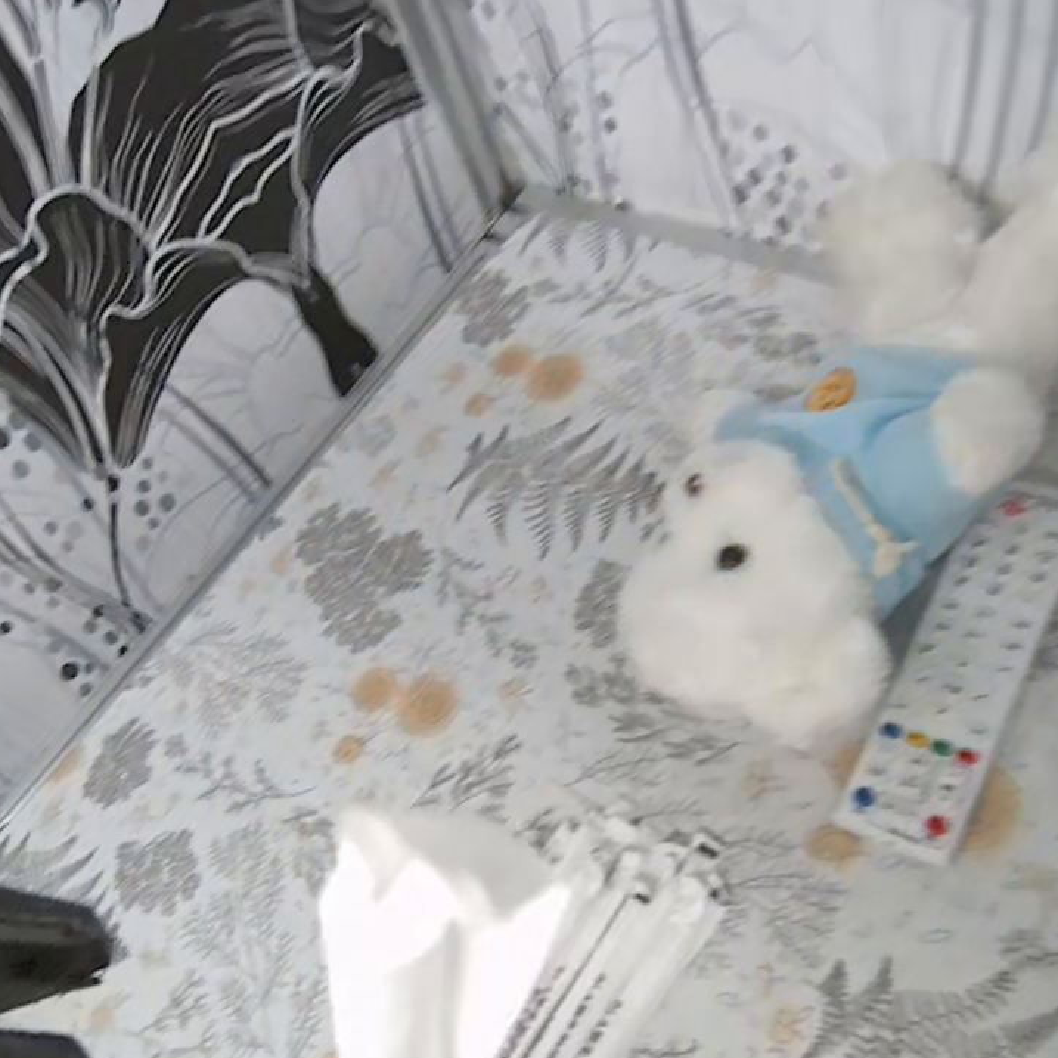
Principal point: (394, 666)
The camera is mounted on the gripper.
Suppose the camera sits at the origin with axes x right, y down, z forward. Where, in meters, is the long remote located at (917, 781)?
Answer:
(0.228, 0.047, 0.435)
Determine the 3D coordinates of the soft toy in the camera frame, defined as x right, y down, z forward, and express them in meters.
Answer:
(0.193, -0.074, 0.433)
